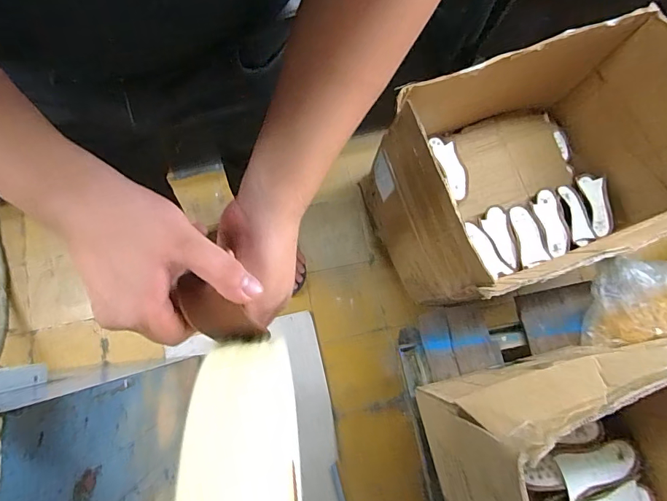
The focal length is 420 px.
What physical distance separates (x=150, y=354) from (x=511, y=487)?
1025 millimetres

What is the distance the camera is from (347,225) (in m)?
1.333

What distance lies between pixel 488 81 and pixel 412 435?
1.030 metres

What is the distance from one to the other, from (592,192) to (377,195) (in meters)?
0.649

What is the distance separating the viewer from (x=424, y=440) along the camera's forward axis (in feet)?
3.158

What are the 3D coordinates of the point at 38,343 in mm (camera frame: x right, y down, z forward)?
(-879, 274, 1215)

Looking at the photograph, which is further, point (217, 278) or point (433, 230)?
point (433, 230)

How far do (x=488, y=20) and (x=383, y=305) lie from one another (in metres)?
0.870

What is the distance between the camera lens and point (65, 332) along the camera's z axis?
4.042 ft

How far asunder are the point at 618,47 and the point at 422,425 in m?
0.988

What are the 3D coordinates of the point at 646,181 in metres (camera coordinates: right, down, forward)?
(0.812, -0.184, 1.157)

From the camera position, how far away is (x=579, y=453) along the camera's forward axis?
0.865 metres

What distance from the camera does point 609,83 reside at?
1.150 metres

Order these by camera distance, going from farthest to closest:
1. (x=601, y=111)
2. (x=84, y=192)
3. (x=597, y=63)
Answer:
(x=601, y=111) > (x=597, y=63) > (x=84, y=192)

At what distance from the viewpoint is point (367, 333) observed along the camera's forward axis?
1.272m

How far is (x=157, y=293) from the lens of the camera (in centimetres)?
29.2

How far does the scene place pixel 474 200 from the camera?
4.096 feet

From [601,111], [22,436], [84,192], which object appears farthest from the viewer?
[601,111]

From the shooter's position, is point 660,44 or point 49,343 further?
point 49,343

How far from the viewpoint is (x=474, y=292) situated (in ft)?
3.008

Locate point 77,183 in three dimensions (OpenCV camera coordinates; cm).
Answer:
(-17.8, -4.7, 27.8)

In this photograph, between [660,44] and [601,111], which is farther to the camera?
[601,111]

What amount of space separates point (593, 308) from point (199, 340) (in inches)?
40.91
